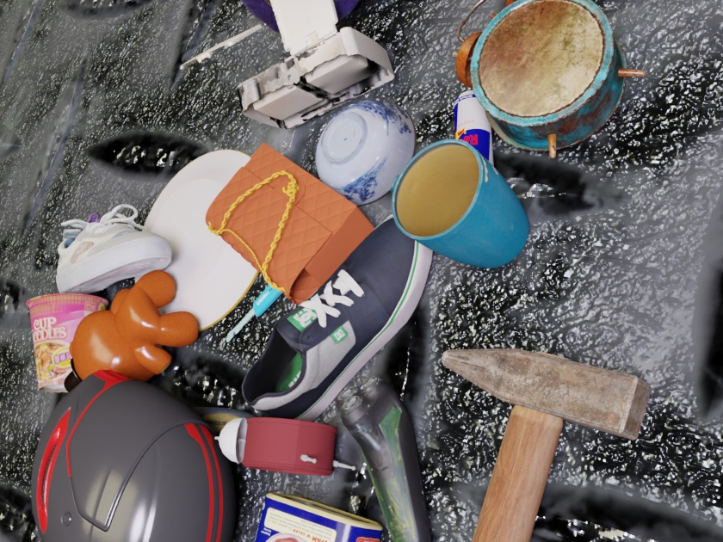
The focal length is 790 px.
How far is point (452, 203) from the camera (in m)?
0.617
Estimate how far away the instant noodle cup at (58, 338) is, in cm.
96.9
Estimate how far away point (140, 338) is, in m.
0.843
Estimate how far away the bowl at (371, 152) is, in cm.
78.9
